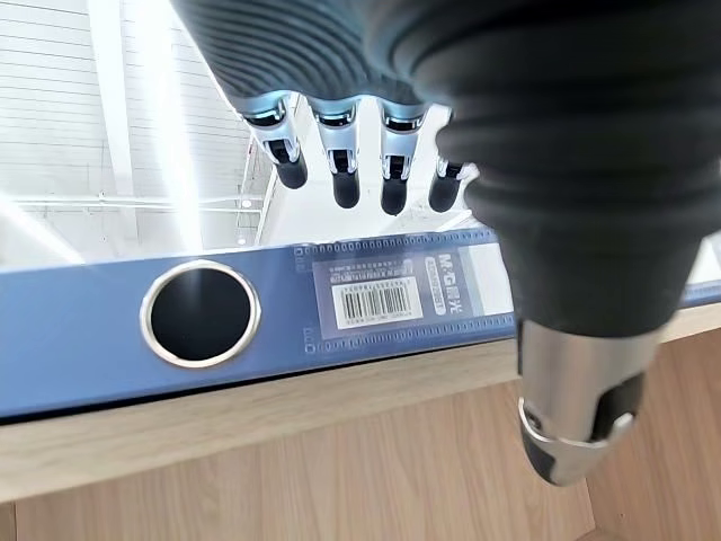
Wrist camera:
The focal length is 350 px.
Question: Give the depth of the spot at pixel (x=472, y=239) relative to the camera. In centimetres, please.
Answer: about 11 cm

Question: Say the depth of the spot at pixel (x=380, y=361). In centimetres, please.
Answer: about 12 cm

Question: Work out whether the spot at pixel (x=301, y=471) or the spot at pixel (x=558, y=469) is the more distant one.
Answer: the spot at pixel (x=301, y=471)

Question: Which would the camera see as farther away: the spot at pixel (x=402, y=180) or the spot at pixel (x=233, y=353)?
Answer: the spot at pixel (x=402, y=180)

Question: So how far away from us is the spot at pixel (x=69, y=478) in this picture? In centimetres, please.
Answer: about 9 cm

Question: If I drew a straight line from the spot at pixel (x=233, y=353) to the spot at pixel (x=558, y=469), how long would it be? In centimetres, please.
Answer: about 8 cm

